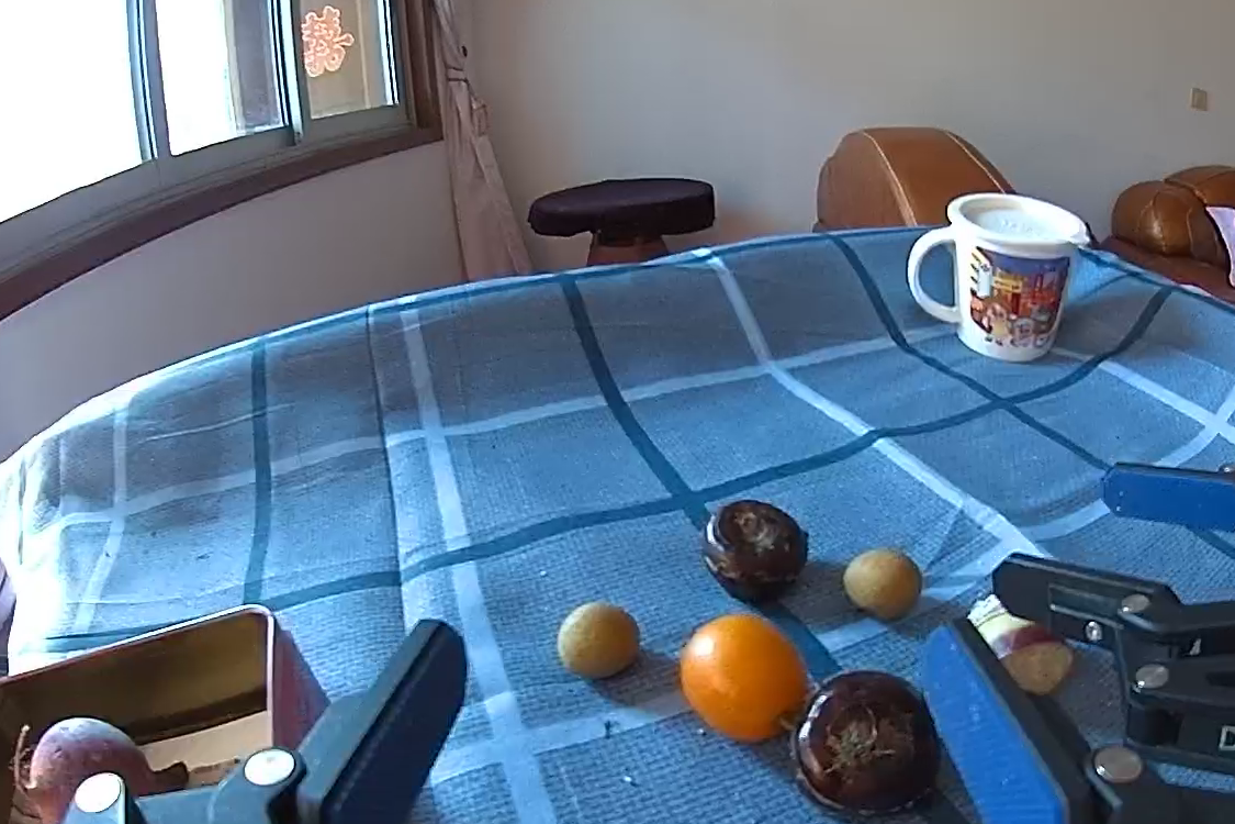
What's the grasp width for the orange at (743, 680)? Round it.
4 cm.
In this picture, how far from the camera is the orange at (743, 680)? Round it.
18 cm.
